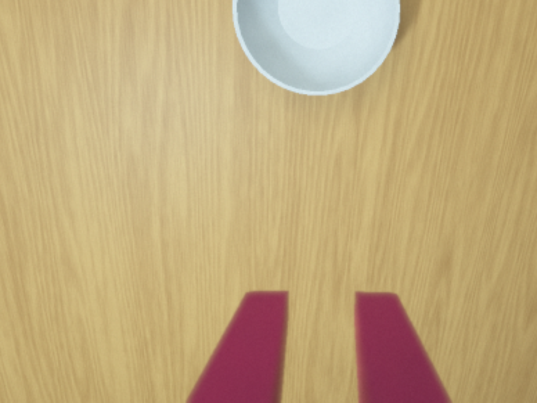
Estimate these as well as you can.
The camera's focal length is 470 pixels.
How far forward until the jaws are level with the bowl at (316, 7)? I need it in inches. approx. 12.7in
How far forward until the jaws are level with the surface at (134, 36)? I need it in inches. approx. 12.9in
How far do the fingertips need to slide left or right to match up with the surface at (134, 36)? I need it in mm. 154mm to the left
